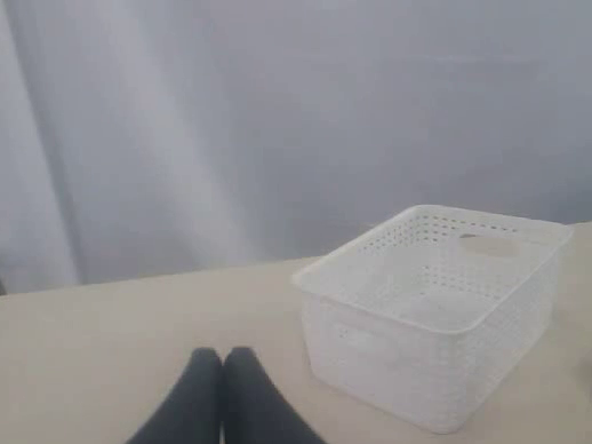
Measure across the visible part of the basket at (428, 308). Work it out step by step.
Real size ≈ 20.3 cm
Edges: (295, 275), (536, 338)
Size in pixels = √((536 − 295)² + (338 − 275)²) = 249 px
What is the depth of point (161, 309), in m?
0.620
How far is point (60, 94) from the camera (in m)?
0.859
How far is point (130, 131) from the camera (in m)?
0.881
